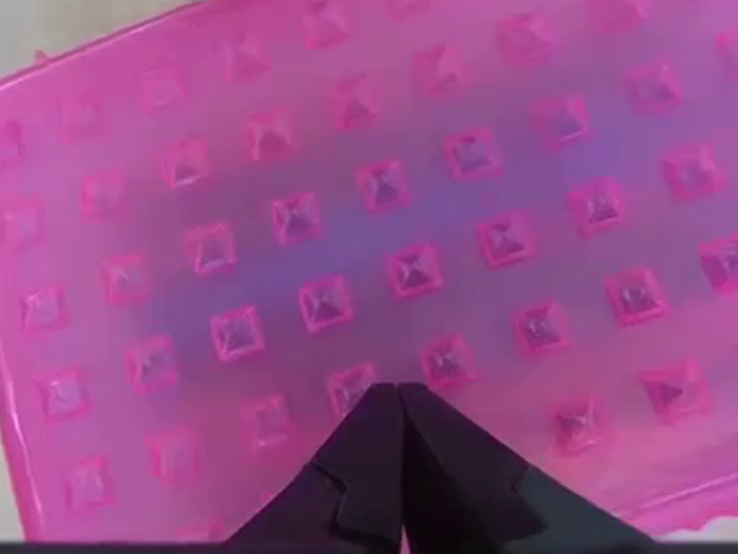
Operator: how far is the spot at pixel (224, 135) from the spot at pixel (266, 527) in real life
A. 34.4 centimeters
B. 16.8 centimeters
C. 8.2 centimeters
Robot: C
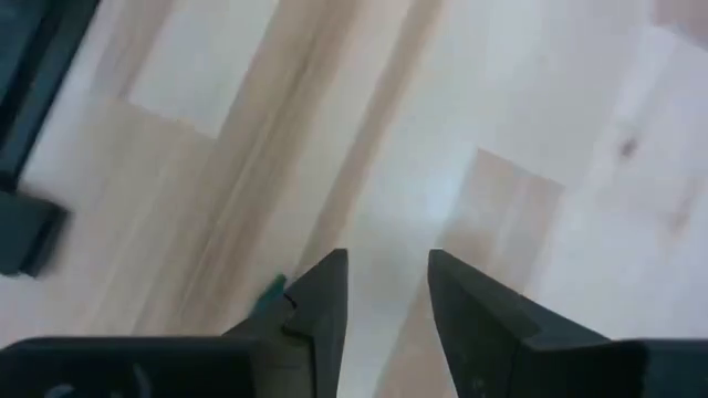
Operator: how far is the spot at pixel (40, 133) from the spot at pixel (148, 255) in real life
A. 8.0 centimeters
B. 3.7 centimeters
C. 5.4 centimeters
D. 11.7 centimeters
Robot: C
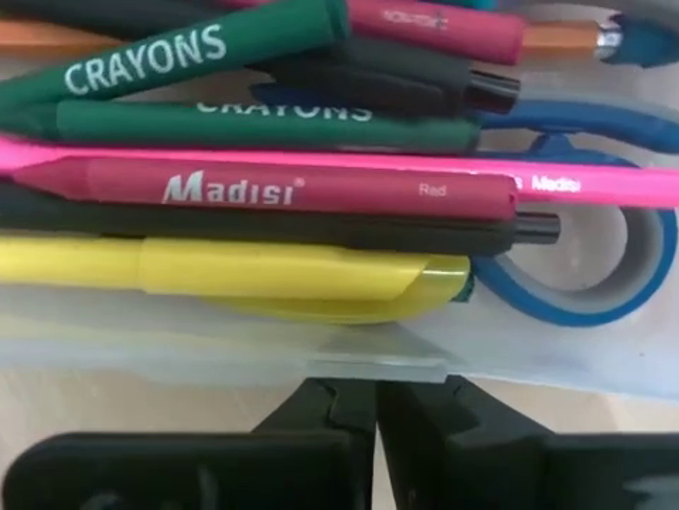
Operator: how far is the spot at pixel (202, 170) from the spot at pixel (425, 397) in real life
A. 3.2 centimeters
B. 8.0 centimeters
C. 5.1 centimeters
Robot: C
